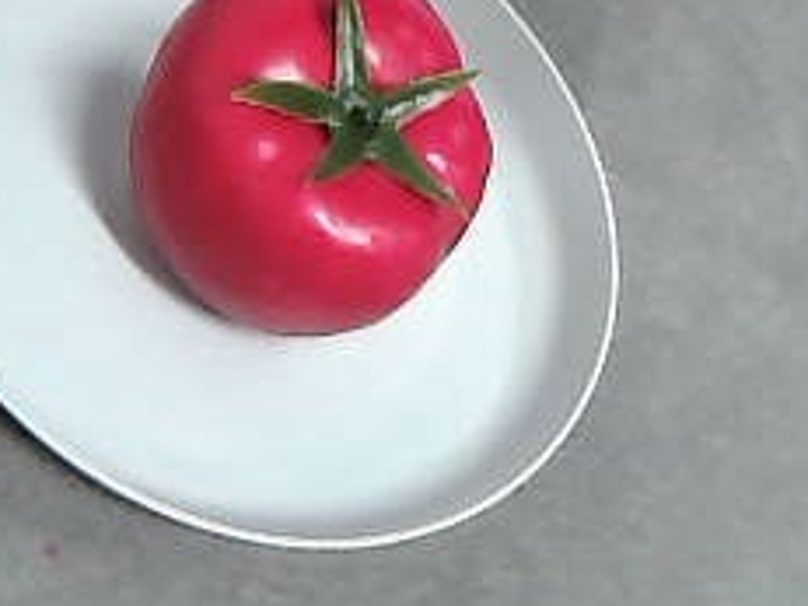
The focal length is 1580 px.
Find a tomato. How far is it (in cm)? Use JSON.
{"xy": [306, 127], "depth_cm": 33.5}
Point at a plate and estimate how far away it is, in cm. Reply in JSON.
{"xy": [376, 436], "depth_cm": 38.4}
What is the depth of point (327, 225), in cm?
33.7
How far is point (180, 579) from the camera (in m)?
0.356
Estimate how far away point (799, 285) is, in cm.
46.0
